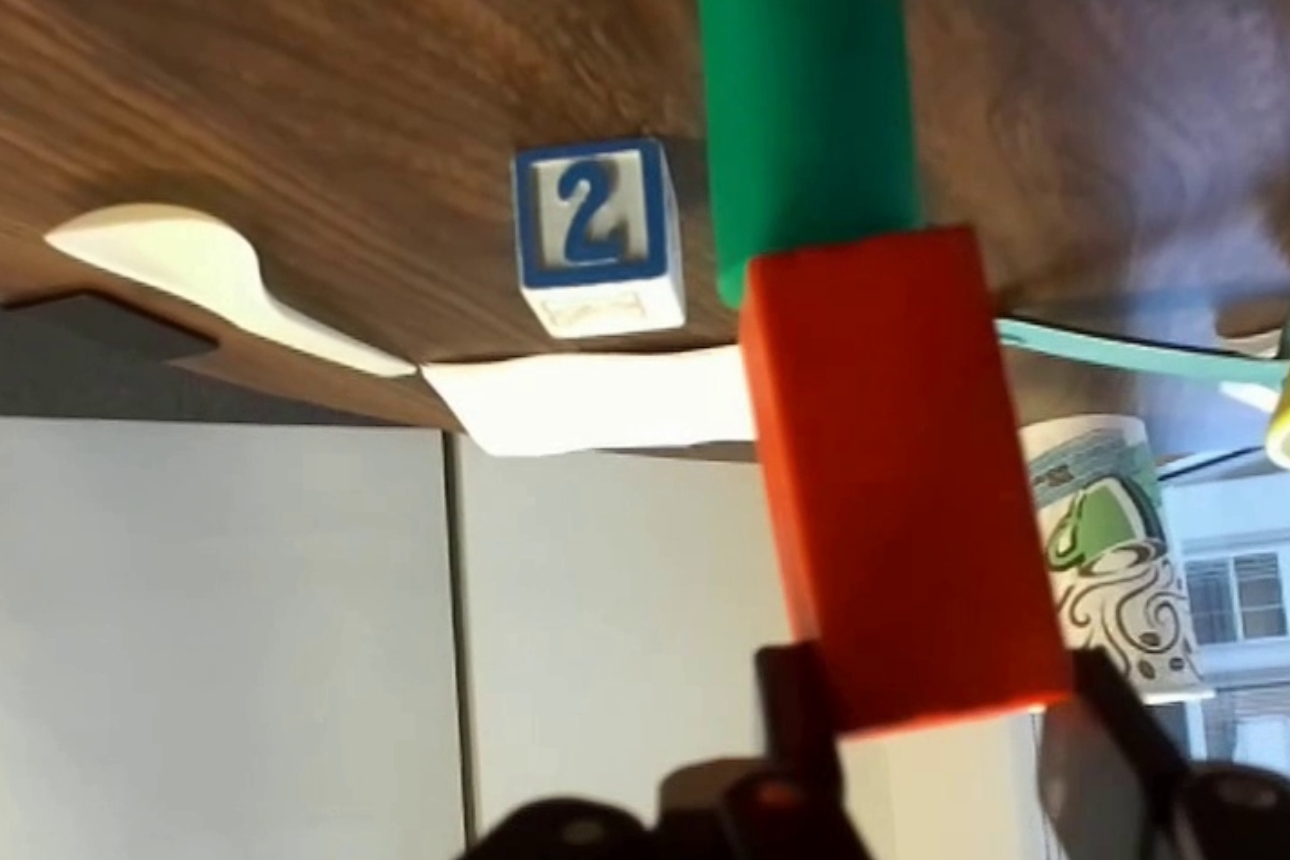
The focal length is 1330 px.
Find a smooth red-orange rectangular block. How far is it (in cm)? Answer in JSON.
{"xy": [893, 472], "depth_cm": 15.9}
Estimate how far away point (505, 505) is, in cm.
177.0
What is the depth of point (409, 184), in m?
0.28
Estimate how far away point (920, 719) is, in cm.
15.5
